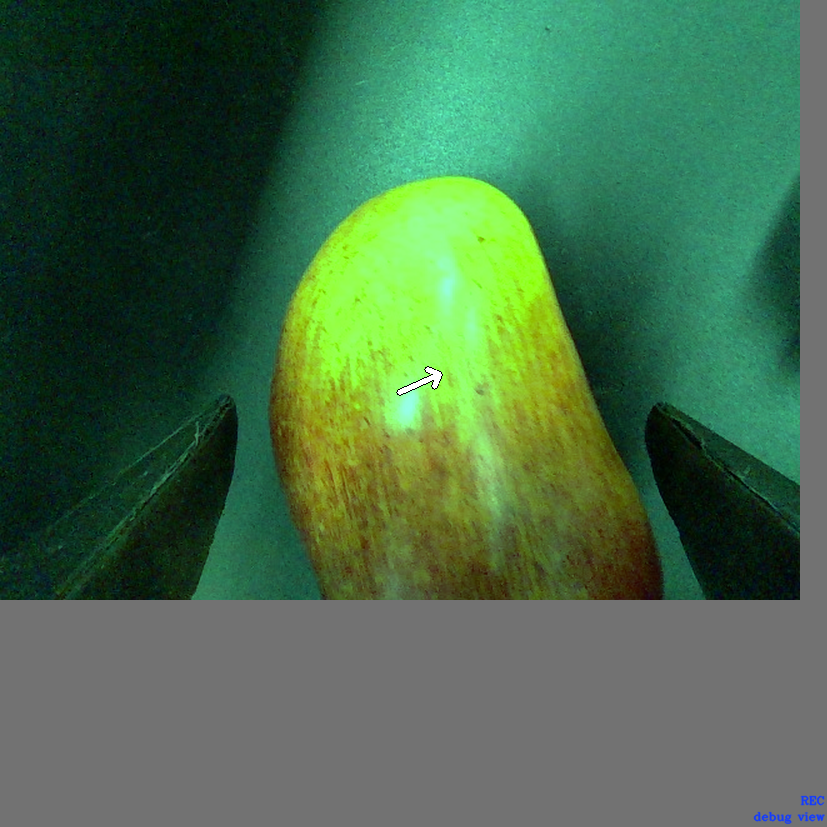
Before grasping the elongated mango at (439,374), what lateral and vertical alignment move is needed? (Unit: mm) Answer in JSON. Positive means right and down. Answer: {"right_mm": -2, "down_mm": -26}
